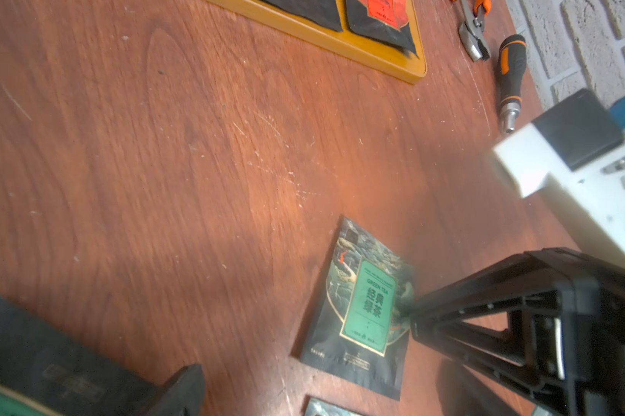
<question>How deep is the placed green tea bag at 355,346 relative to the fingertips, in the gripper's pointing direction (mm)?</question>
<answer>49 mm ahead.</answer>
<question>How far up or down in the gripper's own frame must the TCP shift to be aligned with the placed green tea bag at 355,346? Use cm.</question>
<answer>It's 4.7 cm down.</answer>
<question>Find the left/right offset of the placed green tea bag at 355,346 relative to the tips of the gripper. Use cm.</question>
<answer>It's 2.0 cm right.</answer>
